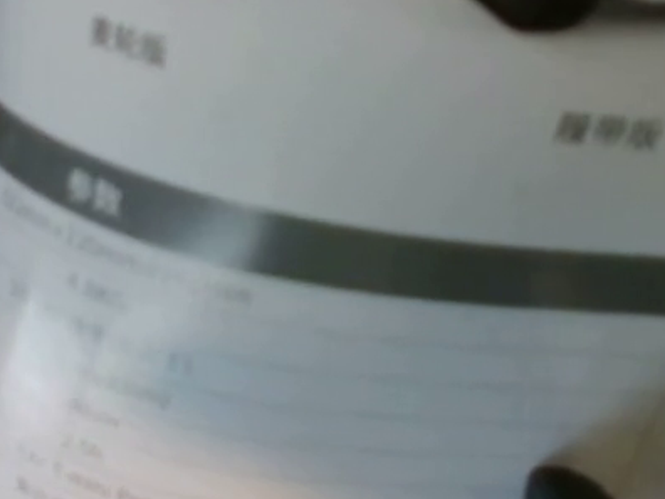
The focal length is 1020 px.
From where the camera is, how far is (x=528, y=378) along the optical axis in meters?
0.123

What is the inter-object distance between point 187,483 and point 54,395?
0.063 ft

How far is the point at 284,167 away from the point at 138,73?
1.8 cm

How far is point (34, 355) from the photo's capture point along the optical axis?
0.119 m

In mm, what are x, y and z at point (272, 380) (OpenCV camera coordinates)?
(-7, 15, 119)

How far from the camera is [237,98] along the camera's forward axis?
4.23 inches

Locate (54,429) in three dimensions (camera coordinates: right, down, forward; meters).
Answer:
(-0.033, 0.022, 0.121)

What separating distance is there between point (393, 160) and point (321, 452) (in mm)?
37

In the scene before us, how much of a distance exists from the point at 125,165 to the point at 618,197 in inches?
2.15

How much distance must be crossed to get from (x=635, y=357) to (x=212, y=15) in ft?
0.210

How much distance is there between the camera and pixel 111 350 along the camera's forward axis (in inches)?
4.60

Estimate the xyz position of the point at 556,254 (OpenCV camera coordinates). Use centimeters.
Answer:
(2.5, 0.1, 11.8)

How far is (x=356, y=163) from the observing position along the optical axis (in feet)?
0.366

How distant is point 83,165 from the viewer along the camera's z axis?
0.366ft

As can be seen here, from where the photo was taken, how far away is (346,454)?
123 millimetres

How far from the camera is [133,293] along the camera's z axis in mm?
114

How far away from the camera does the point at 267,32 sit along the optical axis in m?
0.105
